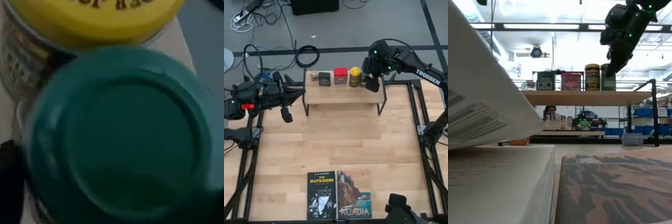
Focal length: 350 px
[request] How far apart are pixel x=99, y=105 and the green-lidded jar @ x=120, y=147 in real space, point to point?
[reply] 1.0 centimetres
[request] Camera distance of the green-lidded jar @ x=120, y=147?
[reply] 7.5 centimetres
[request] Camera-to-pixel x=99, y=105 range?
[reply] 7.5 centimetres
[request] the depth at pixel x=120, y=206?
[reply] 7.3 centimetres
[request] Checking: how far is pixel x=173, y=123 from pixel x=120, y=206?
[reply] 2.1 centimetres
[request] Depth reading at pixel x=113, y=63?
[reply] 7.6 centimetres
